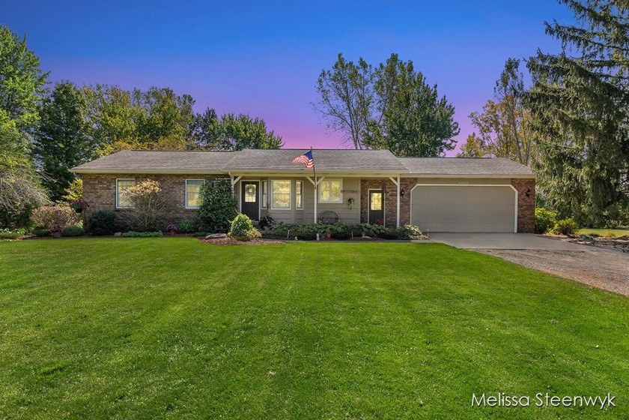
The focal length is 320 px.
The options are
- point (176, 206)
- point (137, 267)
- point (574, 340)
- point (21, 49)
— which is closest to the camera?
point (574, 340)

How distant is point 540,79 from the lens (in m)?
14.6

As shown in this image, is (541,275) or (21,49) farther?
(21,49)

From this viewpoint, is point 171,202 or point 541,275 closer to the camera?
point 541,275

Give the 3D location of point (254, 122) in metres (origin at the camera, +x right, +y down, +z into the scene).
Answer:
(-7.39, -10.82, 39.19)

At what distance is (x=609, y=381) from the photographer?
285 cm

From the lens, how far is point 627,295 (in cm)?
556

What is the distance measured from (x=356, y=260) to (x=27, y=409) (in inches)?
265

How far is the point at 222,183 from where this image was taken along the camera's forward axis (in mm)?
14539

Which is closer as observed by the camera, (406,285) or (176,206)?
(406,285)

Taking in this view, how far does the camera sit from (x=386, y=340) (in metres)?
3.63

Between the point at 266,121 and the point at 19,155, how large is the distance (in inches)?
997

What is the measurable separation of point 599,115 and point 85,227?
21633 millimetres

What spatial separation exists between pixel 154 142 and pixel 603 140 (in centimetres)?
3227

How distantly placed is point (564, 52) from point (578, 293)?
12794 mm

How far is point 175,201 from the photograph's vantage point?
48.7 ft

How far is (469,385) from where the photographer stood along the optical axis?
2770 mm

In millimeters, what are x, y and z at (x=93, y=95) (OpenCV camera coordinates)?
(-21286, -11022, 30484)

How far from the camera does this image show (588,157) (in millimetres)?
12797

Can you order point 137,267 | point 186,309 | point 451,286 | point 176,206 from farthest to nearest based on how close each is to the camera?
point 176,206
point 137,267
point 451,286
point 186,309

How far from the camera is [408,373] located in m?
2.95

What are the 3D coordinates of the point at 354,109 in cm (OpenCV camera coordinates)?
(410, -1023, 3231)

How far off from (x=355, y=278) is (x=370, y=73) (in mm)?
29555
